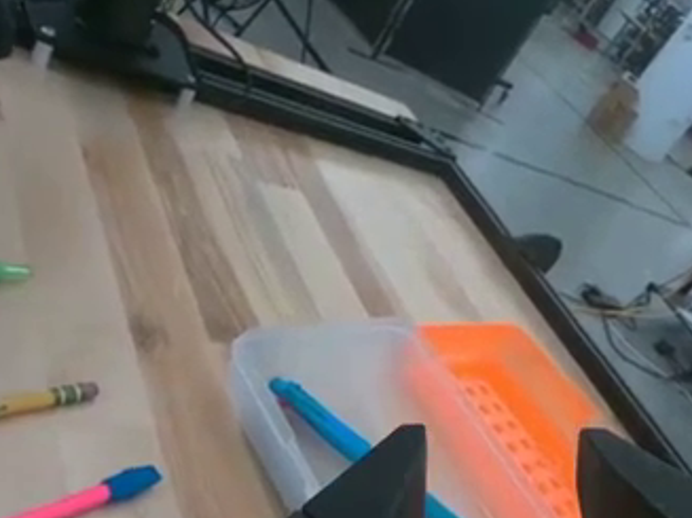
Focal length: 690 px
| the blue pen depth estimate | 370 millimeters |
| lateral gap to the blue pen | 66 millimeters to the left |
